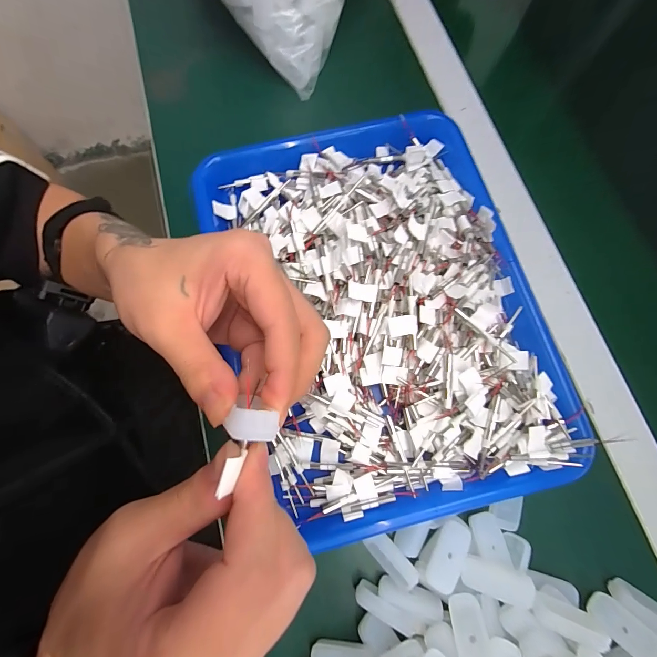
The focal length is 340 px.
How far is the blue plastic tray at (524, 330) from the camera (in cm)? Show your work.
Edges: (330, 129), (458, 514)
True size ≈ 32.6 cm
Size in pixels = √((458 - 330)² + (514 - 129)²) = 406 px
Distance = focal length · true size / size in pixels = 340 · 32.6 / 406 = 27.3 cm
